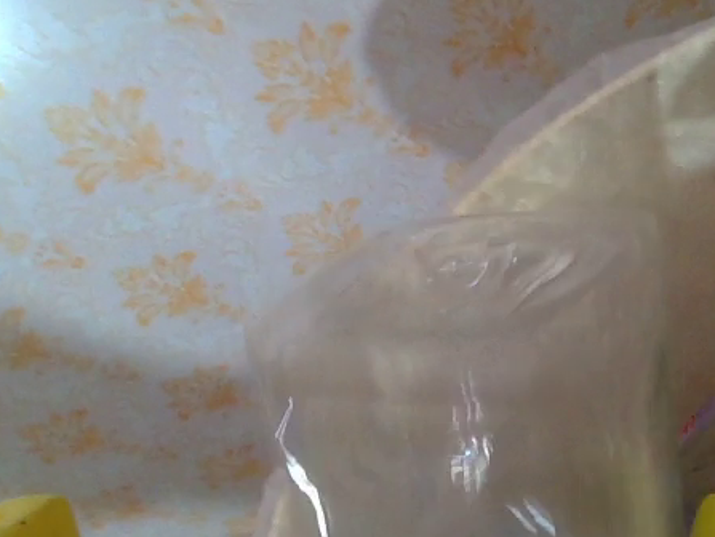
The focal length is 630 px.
Input: Seen from the camera, which is farther off, the point at (x=583, y=8) or the point at (x=266, y=278)?
A: the point at (x=583, y=8)
B: the point at (x=266, y=278)
Output: B
Input: is the point at (x=451, y=88) further away than 70 centimeters from cam
A: No
B: Yes
Output: A
Input: Work out how far the point at (x=200, y=457) is from the camera's viewpoint.
A: 17.7 centimeters
B: 74.3 centimeters
C: 46.1 centimeters
D: 28.5 centimeters
Output: C
Input: camera to the point at (x=218, y=269) distance pls
A: 22.8 centimeters
B: 54.7 centimeters
C: 84.8 centimeters
D: 35.3 centimeters
Output: D
Input: Is the point at (x=451, y=128) more distant from the camera than 80 centimeters?
A: No
B: Yes
Output: A
Input: In this photo, does the point at (x=139, y=122) lie less than 43 centimeters from the point the shot was taken from?
A: No
B: Yes
Output: B
